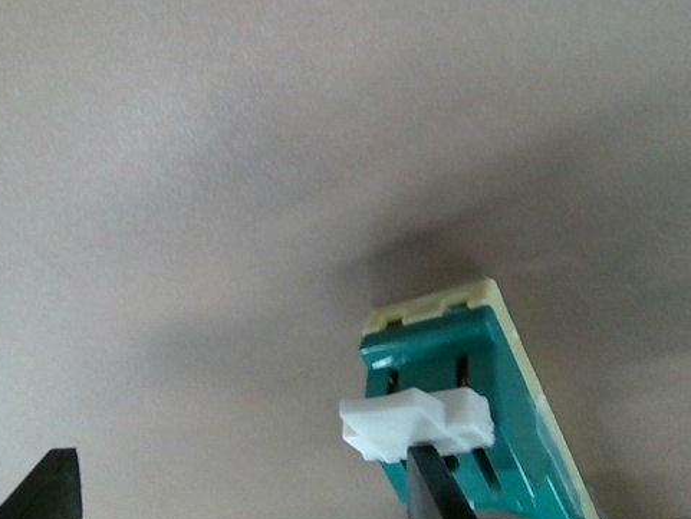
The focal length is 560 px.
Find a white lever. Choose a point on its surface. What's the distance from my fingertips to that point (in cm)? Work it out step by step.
Where the fingertips would meet: at (244, 456), depth ≈ 16.4 cm
White lever: at (413, 423), depth ≈ 14.6 cm
Forward = object depth - fingertip depth = 14.6 - 16.4 = -1.8 cm
Right of the fingertips ≈ 4.6 cm
Down from the fingertips ≈ -1.5 cm
Straight-line distance = sqrt(forward^2 + right^2 + down^2) = sqrt((-1.8)^2 + 4.6^2 + (-1.5)^2) = 5.2 cm
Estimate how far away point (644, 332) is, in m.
0.164
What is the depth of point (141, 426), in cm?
27.8
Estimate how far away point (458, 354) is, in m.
0.161
